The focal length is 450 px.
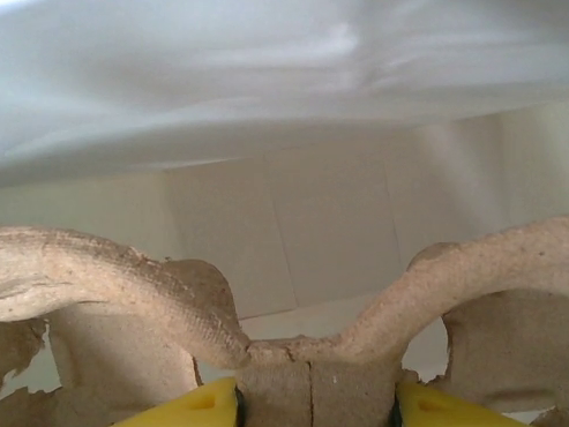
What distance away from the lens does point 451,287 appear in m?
0.065

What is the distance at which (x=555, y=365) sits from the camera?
9.8cm

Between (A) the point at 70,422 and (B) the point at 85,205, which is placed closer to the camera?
(A) the point at 70,422

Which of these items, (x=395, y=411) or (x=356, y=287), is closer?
(x=395, y=411)

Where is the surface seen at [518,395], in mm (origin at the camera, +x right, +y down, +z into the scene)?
(54, 42, 99)

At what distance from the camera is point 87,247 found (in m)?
0.070

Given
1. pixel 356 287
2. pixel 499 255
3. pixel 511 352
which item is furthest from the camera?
pixel 356 287

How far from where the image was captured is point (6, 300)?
7.7 cm

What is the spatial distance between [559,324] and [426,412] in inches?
1.76

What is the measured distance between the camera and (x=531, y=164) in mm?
263

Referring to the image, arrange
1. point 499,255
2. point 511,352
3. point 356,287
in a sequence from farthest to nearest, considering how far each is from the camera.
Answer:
point 356,287 → point 511,352 → point 499,255

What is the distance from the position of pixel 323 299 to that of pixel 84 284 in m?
0.233

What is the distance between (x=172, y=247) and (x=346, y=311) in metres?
0.120

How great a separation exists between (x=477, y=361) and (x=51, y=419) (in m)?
0.105

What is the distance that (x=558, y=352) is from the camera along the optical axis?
9.7cm

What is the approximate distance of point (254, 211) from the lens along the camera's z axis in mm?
292

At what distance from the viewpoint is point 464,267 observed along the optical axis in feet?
0.211

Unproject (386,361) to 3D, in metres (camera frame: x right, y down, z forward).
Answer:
(0.016, 0.024, 0.071)

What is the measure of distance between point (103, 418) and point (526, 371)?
0.333 feet

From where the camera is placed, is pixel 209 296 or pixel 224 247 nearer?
pixel 209 296

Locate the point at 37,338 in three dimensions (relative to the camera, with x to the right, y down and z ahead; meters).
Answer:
(-0.059, 0.030, 0.111)

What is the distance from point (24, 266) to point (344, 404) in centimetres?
5.3

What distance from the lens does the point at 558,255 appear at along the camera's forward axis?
0.063m
